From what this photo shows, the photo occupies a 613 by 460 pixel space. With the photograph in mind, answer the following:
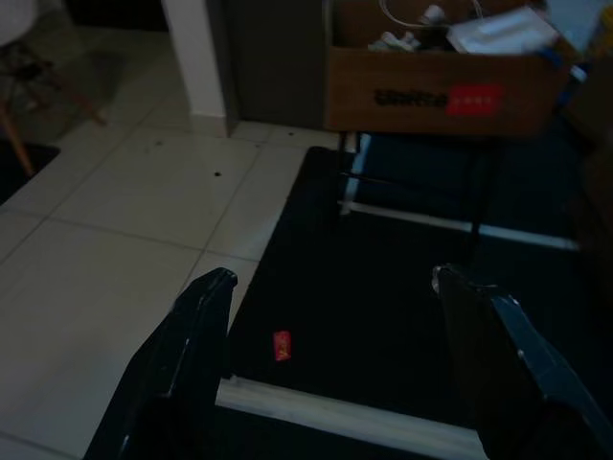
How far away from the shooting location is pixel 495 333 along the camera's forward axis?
76 mm

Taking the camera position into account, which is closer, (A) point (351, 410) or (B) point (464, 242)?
(A) point (351, 410)

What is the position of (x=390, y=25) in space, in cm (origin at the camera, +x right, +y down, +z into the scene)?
(20.0, -50.7, 97.2)

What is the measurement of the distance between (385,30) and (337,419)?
3.069ft

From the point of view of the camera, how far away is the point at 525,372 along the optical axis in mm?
68

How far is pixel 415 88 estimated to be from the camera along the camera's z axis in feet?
2.594

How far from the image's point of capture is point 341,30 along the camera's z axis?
0.992 meters

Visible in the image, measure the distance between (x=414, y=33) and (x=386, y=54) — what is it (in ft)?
0.611

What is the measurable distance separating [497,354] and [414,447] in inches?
34.66

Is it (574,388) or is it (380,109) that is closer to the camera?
(574,388)

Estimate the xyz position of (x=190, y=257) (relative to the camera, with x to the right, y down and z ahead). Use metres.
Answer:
(-0.362, 0.085, 1.183)

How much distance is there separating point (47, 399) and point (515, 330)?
1.128 meters

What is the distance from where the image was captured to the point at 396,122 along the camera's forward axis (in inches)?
33.55

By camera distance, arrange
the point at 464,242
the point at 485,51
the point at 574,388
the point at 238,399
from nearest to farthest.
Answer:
the point at 574,388 → the point at 485,51 → the point at 238,399 → the point at 464,242

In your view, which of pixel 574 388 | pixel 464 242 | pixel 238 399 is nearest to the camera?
pixel 574 388

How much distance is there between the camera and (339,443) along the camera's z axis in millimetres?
829

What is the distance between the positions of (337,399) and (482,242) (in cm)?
63.9

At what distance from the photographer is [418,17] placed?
95.7 cm

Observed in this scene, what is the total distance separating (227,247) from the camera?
1.203 meters

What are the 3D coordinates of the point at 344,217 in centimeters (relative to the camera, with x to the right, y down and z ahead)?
(11.0, -3.9, 126.6)

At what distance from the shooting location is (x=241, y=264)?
1158mm

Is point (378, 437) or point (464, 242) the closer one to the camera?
point (378, 437)
